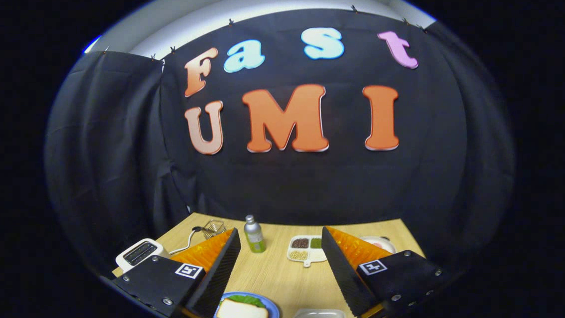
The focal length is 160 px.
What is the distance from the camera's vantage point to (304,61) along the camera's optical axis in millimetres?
542

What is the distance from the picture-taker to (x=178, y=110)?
853 mm

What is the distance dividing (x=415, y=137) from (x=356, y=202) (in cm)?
40.6

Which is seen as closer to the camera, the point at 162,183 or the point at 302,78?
the point at 302,78

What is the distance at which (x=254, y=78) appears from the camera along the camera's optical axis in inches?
24.86

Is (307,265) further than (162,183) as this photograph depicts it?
No

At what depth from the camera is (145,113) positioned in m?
0.818

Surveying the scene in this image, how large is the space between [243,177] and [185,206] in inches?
26.56

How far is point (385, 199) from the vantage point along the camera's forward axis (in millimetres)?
592

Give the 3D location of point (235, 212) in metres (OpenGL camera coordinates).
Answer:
(-0.282, -0.371, -0.914)

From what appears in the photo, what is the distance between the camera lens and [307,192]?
707 mm

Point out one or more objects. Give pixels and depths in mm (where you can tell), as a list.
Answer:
- divided dish [305,249]: 505 mm
- wooden counter [275,272]: 408 mm
- small bottle [254,234]: 501 mm
- white toaster [138,252]

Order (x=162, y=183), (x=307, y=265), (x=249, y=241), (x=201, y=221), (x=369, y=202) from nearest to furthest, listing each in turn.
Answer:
(x=307, y=265)
(x=249, y=241)
(x=369, y=202)
(x=201, y=221)
(x=162, y=183)

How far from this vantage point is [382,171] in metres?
0.570

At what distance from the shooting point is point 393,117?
1.651 feet

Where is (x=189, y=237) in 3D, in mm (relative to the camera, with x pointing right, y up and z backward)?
(-424, -408, -576)

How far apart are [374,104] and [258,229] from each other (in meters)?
0.667

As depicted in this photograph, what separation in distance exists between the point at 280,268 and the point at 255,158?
0.541 metres
